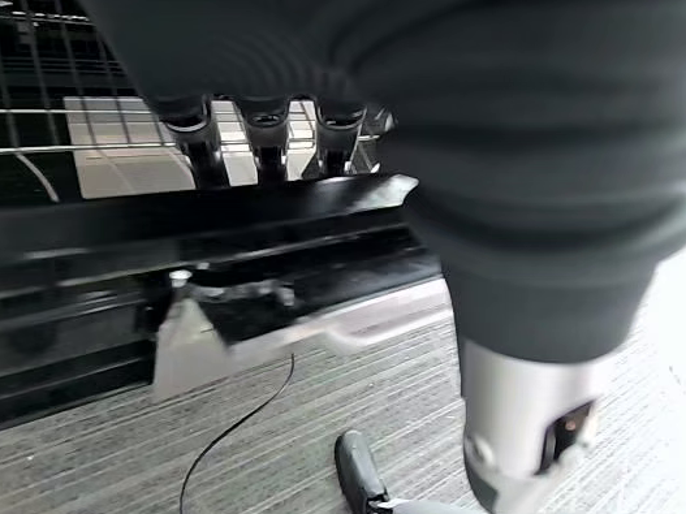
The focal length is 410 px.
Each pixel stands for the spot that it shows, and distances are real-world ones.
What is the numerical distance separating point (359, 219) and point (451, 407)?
2.626 feet

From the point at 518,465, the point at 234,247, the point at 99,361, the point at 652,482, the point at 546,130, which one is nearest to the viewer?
the point at 546,130

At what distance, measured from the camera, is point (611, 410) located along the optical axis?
100.1 centimetres

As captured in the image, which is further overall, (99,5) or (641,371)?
(641,371)

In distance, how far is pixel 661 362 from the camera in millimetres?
1162

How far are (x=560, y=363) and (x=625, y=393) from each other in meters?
1.248

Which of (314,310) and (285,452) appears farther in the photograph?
(285,452)

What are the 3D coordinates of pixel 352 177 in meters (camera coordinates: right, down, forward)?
(0.003, -0.025, 0.133)

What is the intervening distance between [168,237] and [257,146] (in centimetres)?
6.8

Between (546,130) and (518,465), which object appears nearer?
(546,130)

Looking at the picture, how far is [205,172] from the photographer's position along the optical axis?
0.517 ft

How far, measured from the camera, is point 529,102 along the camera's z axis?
0.048m

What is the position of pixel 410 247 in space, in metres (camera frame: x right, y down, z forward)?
(0.023, -0.003, 0.139)

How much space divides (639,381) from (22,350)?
134.9 centimetres

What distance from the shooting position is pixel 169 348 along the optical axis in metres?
0.153

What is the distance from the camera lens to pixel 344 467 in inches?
26.43

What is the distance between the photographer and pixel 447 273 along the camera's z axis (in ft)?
0.221

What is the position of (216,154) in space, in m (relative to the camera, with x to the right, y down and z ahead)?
(-0.047, -0.038, 0.154)

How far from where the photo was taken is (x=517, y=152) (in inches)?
1.96

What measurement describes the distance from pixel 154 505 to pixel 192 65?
0.653 meters

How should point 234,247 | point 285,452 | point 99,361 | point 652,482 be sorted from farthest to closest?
point 652,482
point 285,452
point 99,361
point 234,247

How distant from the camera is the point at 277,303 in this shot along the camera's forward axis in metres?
0.114
